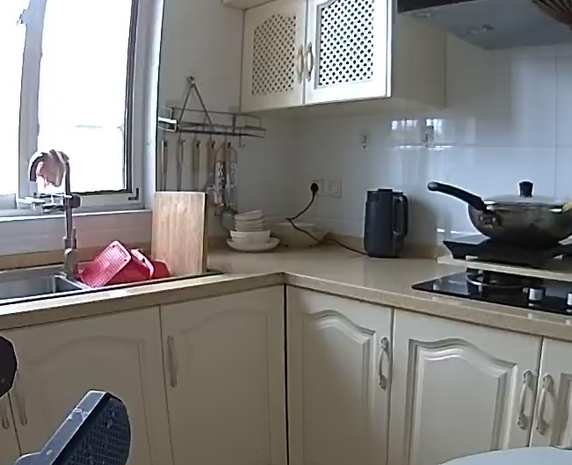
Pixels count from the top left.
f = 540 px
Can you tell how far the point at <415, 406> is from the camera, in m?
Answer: Measured from the camera, the point at <415, 406> is 1.321m away.
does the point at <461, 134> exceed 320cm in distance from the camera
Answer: No
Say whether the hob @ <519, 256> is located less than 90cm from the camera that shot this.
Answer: No
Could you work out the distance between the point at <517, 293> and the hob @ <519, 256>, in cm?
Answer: The point at <517, 293> and the hob @ <519, 256> sit about 9.5cm from each other.
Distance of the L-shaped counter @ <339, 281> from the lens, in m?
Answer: From the viewpoint of this photo, the L-shaped counter @ <339, 281> is 1.496m away.
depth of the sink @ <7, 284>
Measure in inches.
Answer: The range from the camera to the sink @ <7, 284> is 56.3in.
